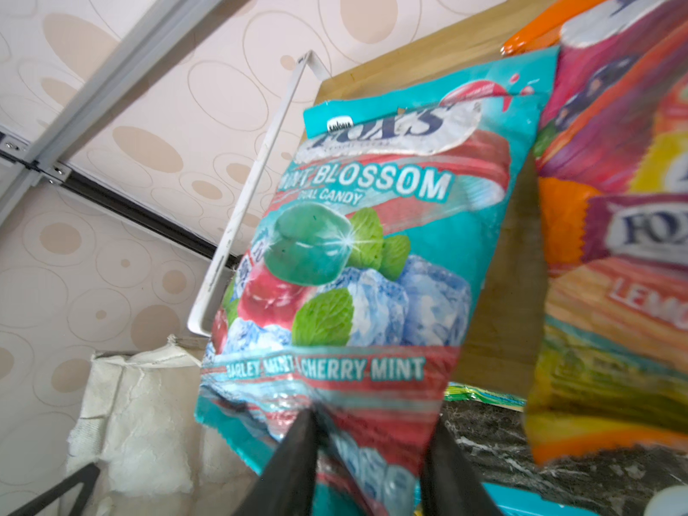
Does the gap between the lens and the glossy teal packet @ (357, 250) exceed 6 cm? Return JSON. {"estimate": true}
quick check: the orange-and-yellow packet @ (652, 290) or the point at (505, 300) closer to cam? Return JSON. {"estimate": "orange-and-yellow packet @ (652, 290)"}
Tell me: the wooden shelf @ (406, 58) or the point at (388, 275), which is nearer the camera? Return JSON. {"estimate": "point at (388, 275)"}
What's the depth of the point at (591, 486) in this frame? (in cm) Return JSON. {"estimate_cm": 28.3}
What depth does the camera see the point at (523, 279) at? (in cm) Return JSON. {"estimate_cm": 9.8}
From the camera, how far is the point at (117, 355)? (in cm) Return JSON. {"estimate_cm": 36.0}
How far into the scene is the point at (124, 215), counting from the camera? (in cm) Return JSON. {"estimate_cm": 69.1}
